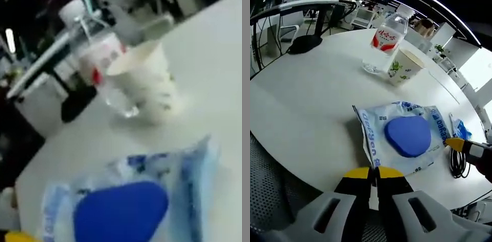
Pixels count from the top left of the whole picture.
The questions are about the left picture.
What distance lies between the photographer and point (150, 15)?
3643 millimetres

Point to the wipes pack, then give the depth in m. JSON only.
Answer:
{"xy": [118, 221], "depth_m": 0.171}

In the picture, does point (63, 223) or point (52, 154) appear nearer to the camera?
point (63, 223)

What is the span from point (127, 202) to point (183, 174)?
0.055m

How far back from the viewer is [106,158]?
0.279m

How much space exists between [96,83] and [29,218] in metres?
0.225

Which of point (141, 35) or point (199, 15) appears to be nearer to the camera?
point (199, 15)

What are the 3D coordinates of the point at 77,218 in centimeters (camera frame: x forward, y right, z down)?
(20.9, -4.9, 9.4)

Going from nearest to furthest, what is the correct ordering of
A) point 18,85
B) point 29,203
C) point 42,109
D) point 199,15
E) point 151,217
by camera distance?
point 151,217 → point 29,203 → point 18,85 → point 199,15 → point 42,109

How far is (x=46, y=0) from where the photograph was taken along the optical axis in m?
0.644

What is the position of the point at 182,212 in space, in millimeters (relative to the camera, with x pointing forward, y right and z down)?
(141, 41, 64)

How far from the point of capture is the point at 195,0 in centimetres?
306.0

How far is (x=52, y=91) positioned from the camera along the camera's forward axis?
5.498 feet

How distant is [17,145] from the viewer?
194.4cm

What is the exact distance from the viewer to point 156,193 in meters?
0.166

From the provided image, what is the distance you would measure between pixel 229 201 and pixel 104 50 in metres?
0.216

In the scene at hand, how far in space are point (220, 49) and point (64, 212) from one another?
0.325 metres

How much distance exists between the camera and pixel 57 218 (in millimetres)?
235
